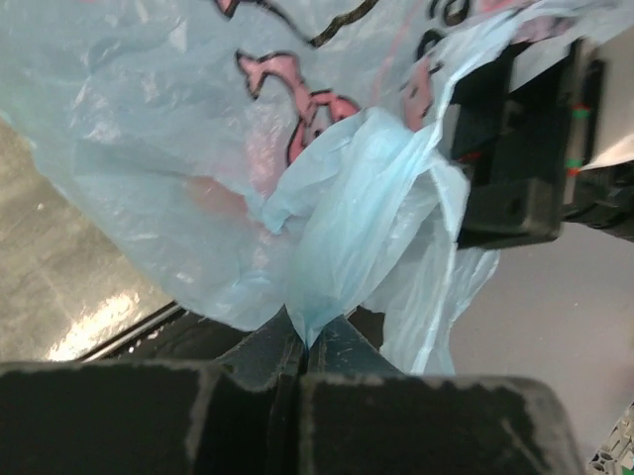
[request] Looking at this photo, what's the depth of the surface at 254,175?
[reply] ~26.0 cm
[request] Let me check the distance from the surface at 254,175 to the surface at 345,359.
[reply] ~19.4 cm
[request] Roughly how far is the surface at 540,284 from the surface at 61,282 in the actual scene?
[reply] ~43.7 cm
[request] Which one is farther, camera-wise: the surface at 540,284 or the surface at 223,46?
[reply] the surface at 540,284
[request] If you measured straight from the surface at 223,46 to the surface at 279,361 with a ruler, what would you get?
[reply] ~22.0 cm
